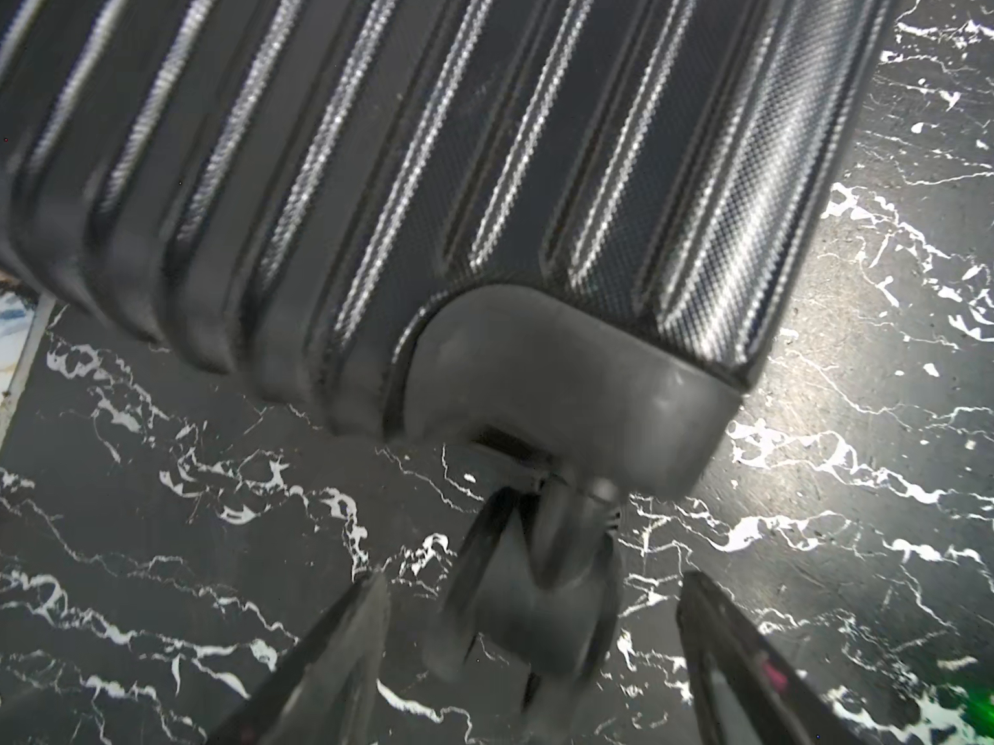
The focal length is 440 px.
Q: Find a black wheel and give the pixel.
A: (x=535, y=613)
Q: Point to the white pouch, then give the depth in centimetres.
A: This photo doesn't show any white pouch.
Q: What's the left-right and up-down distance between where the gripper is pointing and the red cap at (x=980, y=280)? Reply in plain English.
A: I can't spot any red cap.
